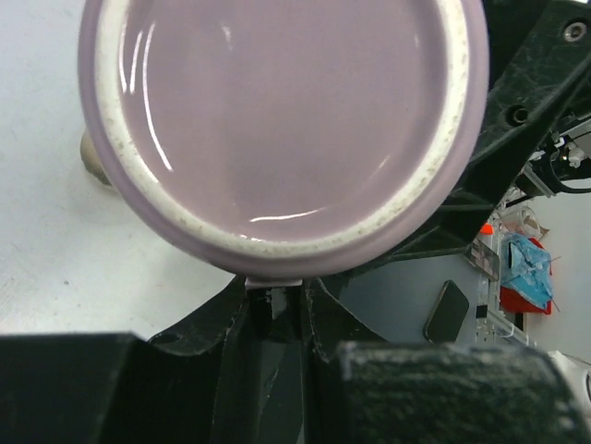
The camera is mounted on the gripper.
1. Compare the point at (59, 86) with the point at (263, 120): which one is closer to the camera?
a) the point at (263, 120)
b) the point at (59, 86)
a) the point at (263, 120)
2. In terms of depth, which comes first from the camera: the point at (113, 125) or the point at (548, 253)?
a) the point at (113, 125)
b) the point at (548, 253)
a) the point at (113, 125)
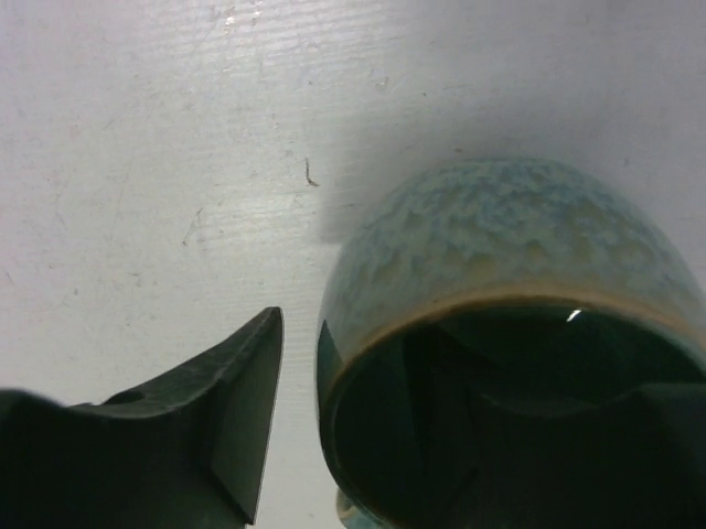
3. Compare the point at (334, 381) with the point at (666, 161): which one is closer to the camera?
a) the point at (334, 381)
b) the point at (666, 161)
a) the point at (334, 381)
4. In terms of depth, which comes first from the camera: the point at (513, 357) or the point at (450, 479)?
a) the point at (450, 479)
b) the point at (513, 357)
a) the point at (450, 479)
